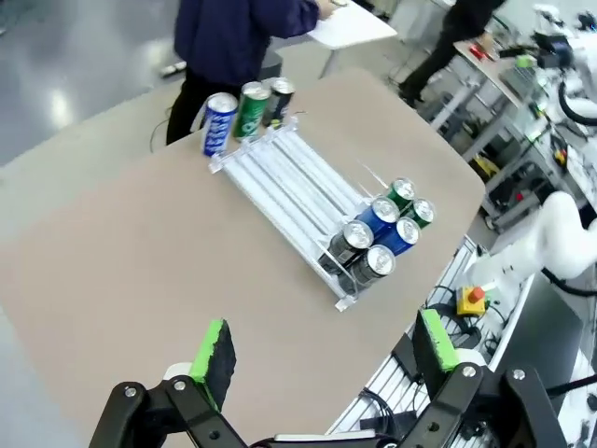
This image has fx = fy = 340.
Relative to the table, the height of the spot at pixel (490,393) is 47 centimeters.
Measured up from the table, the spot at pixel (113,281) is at 0 centimeters.
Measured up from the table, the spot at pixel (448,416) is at 47 centimeters.
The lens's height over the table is 54 centimeters.
